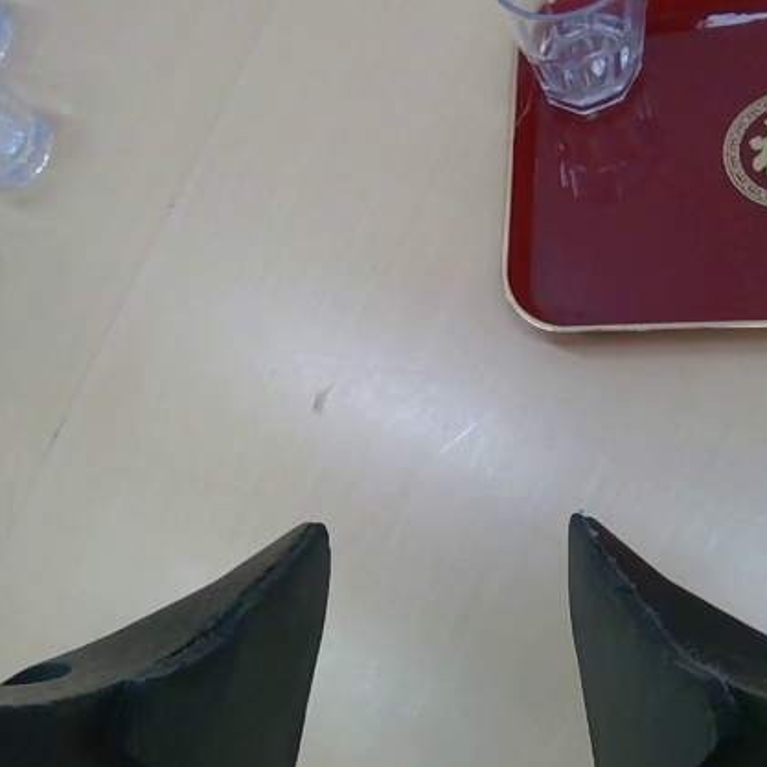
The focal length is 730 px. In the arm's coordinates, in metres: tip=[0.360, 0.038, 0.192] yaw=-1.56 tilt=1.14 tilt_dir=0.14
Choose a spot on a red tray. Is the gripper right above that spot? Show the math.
Red tray: at (646, 221)
Where the gripper would land: (565, 583)
Offset right in the image ≈ 0.044 m
Offset up in the image ≈ 0.154 m
Image right, in the arm's axes = (cos(yaw), sin(yaw)) = (cos(-1.56), sin(-1.56)) = (0.011, -1.000)
Image up, in the arm's axes = (-sin(yaw), cos(yaw)) = (1.000, 0.011)
Move = offset right · image right + offset up · image up = 0.044 · (0.011, -1.000) + 0.154 · (1.000, 0.011) = (0.154, -0.042) m
New position = tip + move = (0.360, 0.038) + (0.154, -0.042) = (0.514, -0.004) m
Length of the move = √(0.154² + (-0.042)²) = 0.160 m
Lined up (within 0.02 m)? 0.160 ≥ 0.02, so no
